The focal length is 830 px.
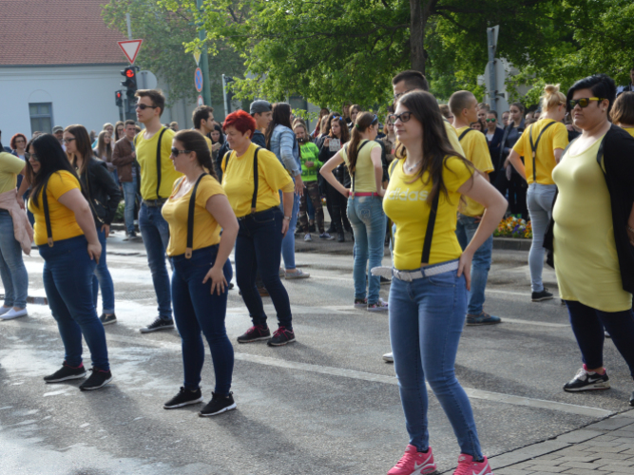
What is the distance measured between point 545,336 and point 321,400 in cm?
233

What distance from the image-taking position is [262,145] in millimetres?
9162

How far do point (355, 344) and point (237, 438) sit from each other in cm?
226

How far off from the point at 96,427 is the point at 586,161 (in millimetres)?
3401

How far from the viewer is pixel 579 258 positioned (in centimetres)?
509

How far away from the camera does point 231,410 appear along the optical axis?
17.5 ft

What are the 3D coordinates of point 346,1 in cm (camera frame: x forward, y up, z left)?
(2074, 587, -73)

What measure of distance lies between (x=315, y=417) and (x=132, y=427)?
1.12 metres

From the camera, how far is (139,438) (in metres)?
4.88

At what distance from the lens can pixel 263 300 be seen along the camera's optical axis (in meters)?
9.24

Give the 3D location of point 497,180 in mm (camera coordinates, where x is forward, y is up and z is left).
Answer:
(13551, 918, -2931)

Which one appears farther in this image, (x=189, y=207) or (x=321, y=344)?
(x=321, y=344)

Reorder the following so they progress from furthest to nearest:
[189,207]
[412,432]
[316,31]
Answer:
1. [316,31]
2. [189,207]
3. [412,432]

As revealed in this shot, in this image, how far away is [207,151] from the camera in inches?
209

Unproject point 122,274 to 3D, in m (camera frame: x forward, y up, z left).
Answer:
(11.81, -0.52, 2.76)

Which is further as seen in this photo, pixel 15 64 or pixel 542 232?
pixel 15 64

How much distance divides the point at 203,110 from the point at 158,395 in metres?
4.32

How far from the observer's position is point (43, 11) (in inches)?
1946

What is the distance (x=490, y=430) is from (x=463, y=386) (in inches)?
34.9

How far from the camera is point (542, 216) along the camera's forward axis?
8071mm

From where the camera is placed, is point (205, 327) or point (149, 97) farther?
point (149, 97)

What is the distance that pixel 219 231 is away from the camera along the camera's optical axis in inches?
210

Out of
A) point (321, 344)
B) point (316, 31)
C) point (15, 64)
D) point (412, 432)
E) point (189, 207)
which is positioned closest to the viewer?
point (412, 432)
